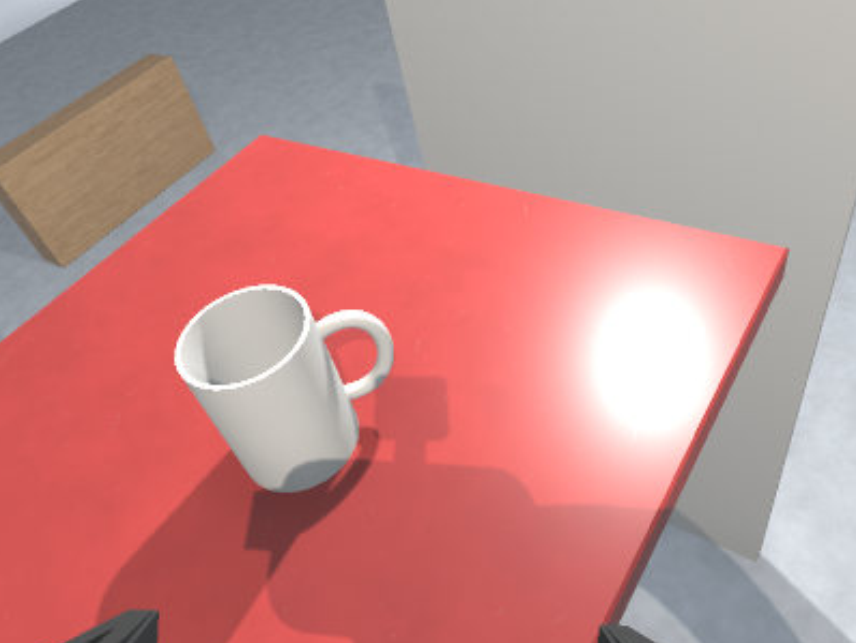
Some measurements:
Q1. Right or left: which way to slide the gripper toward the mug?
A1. left

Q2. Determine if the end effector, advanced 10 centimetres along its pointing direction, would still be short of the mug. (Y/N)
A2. Y

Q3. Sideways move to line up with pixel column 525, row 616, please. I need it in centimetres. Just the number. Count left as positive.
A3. -6.6

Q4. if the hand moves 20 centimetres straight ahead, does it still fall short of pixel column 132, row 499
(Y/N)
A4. Y

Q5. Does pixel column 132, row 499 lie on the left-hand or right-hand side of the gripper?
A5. left

